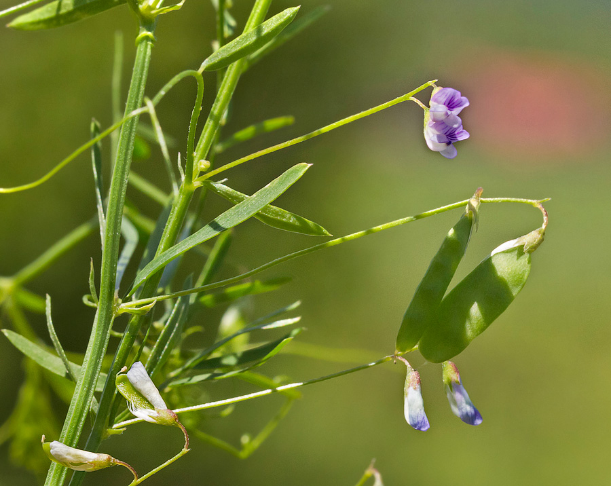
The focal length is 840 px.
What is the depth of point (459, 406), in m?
0.065
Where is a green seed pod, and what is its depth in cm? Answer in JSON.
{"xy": [437, 279], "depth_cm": 6.5}
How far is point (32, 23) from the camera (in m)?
0.068
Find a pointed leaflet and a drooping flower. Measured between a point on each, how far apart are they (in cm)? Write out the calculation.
Pointed leaflet: pixel (224, 221), depth ≈ 6.3 cm
Drooping flower: pixel (80, 457), depth ≈ 5.8 cm
Gap across the image ≈ 1.9 cm
Depth gap = 6.3 − 5.8 = 0.5 cm
Distance = √(gap across the image² + depth gap²) = √(1.9² + 0.5²) = 2.0 cm
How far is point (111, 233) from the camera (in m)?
0.061
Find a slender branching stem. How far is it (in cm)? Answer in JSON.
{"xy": [327, 245], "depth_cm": 6.3}
